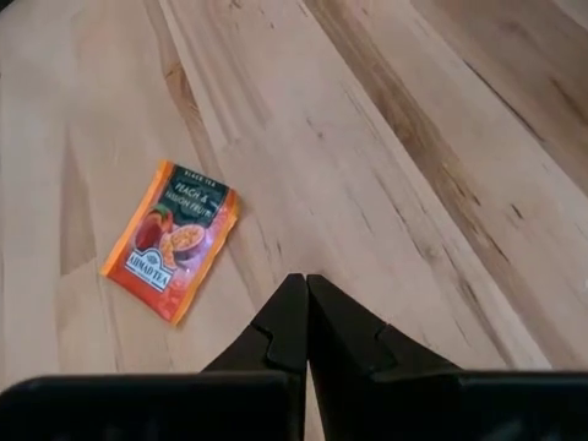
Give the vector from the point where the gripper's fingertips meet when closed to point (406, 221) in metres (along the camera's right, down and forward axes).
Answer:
(0.043, -0.018, 0.064)

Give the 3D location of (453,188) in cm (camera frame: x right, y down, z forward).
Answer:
(6.7, -1.4, 17.0)

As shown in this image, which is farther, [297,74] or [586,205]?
[297,74]

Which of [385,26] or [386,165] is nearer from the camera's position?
[386,165]

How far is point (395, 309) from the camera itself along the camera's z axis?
0.532ft

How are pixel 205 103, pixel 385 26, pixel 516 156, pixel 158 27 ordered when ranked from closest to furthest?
pixel 516 156 → pixel 385 26 → pixel 205 103 → pixel 158 27

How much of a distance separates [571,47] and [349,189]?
4.33 inches

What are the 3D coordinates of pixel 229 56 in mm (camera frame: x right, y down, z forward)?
(-41, -104, 250)

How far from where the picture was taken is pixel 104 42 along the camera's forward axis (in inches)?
12.24

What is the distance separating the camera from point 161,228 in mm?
215

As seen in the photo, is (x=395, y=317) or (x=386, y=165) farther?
(x=386, y=165)

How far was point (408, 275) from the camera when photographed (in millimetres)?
165

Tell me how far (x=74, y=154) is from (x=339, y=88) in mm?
195

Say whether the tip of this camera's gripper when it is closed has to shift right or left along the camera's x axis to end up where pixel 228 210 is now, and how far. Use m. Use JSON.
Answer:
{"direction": "left", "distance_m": 0.039}

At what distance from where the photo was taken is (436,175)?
0.175 metres

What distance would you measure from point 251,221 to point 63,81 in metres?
0.233

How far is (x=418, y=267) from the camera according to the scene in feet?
0.540

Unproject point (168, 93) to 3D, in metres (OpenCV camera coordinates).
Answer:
(-0.084, -0.084, 0.259)

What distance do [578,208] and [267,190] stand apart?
13.1 centimetres

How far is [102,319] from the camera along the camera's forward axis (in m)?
0.216

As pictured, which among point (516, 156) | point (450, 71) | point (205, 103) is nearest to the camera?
point (516, 156)

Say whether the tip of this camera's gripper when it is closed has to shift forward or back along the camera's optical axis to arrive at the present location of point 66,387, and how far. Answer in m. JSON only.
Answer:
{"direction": "back", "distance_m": 0.077}

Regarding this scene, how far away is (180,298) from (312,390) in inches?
3.14

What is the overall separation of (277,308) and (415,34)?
0.585 feet

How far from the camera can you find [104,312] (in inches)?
8.51

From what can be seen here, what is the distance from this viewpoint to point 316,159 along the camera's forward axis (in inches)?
7.86

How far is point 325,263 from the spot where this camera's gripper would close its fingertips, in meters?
0.070
